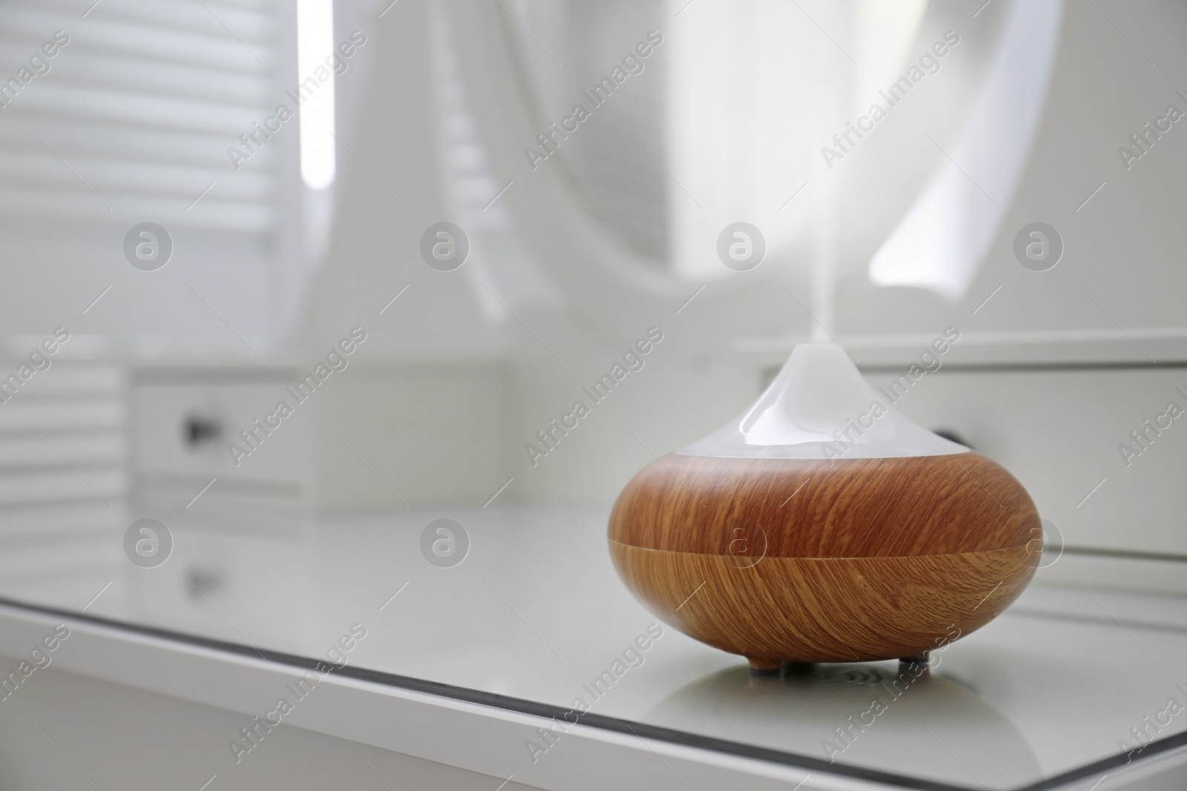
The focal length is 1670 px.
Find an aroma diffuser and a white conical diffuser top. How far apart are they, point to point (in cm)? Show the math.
Aroma diffuser: pixel (826, 529), depth ≈ 62.4 cm
White conical diffuser top: pixel (822, 417), depth ≈ 67.3 cm
Offset across the image ≈ 4.1 cm
Depth offset = 67.3 - 62.4 = 4.9 cm
Straight-line distance = √(offset across the image² + depth offset²) = √(4.1² + 4.9²) = 6.4 cm
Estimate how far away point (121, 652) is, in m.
0.81
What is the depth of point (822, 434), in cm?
66.5
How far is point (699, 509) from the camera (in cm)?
64.6
